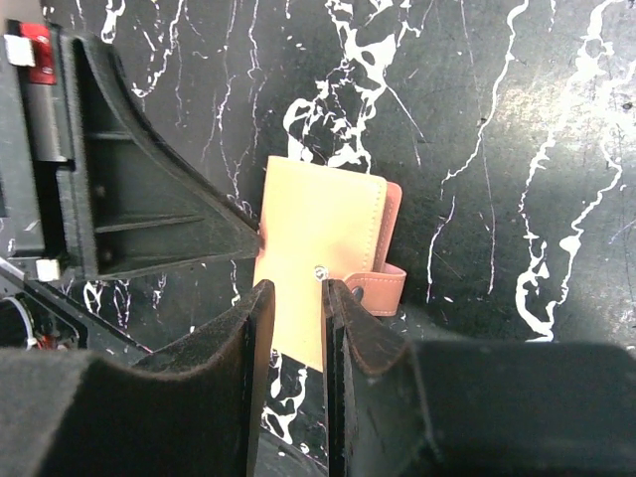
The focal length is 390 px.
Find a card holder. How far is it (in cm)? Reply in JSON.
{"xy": [328, 218], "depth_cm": 19.4}
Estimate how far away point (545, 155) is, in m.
0.161
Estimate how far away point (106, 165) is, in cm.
17.0
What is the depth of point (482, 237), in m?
0.178
